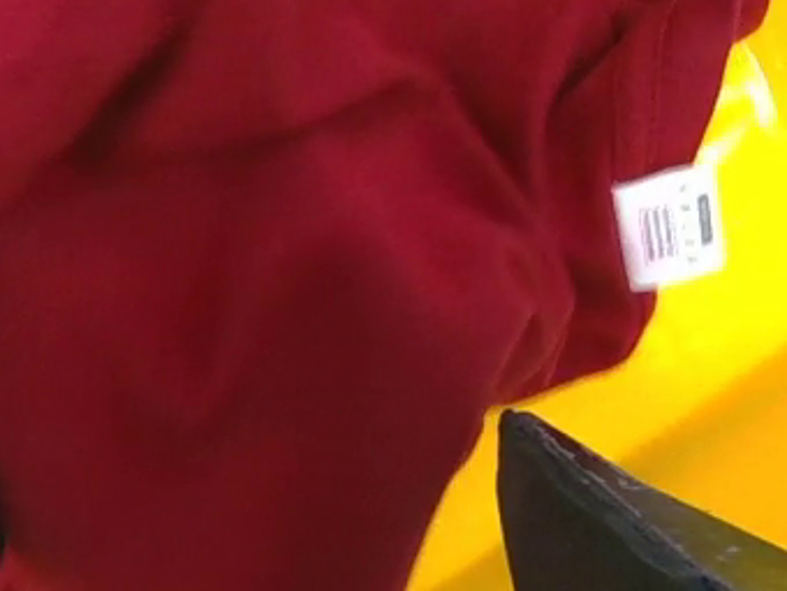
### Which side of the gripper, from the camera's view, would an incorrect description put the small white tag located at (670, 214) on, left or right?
Left

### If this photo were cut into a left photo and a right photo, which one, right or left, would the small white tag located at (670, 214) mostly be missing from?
Left

